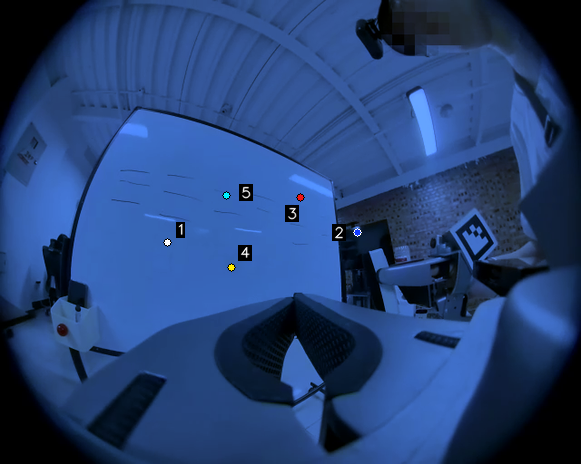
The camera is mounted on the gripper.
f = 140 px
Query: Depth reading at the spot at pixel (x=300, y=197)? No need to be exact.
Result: Approximately 71 cm.
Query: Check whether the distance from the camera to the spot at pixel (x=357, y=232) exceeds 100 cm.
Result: yes
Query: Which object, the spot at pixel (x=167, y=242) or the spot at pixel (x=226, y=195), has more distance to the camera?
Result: Farther: the spot at pixel (x=226, y=195)
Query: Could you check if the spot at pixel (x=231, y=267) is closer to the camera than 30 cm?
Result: no
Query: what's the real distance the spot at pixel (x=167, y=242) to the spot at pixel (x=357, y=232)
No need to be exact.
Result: Close to 224 cm.
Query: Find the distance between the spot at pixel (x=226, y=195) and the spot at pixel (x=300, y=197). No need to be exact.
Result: About 37 cm.
